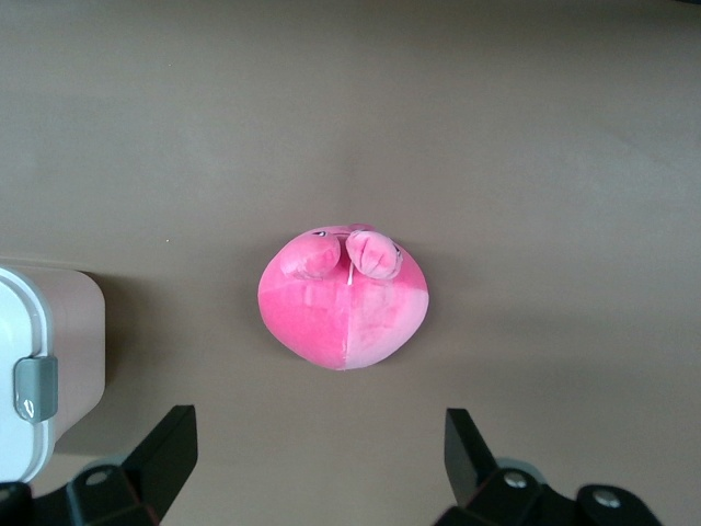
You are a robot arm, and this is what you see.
In this photo, which edge of the toy faces toward the lid: right or left? Format: JSON
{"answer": "left"}
To close the gap between the toy and the lid by moving only the lid, which way should the arm slide it in the image, right or left? Format: JSON
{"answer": "right"}
